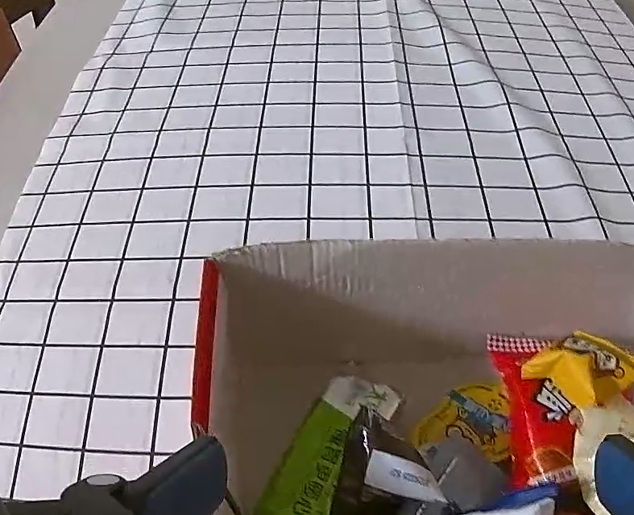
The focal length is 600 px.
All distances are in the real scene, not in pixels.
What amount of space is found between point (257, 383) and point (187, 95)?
32.9cm

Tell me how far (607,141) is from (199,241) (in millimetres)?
384

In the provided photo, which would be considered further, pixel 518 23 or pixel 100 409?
pixel 518 23

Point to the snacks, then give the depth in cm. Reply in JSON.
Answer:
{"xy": [459, 487], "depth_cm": 29.9}

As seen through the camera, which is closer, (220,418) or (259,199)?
(220,418)

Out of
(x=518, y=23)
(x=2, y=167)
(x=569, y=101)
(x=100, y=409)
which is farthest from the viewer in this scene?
(x=518, y=23)

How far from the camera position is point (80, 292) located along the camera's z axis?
422mm

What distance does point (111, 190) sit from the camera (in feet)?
1.607

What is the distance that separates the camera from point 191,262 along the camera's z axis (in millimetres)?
437

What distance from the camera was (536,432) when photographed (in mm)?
300

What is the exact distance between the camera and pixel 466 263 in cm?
30.9

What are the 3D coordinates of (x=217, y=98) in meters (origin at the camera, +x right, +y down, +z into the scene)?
(-0.099, -0.154, 0.568)

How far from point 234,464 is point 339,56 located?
44.5 cm

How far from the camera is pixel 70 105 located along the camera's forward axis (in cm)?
57.6

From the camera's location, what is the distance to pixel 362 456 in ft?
0.929

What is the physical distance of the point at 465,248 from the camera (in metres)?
0.301

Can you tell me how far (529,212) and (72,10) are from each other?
0.651 m

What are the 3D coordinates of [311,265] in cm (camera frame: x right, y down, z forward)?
(-0.3, 0.4, 31.0)

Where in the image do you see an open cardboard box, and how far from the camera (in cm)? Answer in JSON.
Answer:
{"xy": [459, 293], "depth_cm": 32.6}
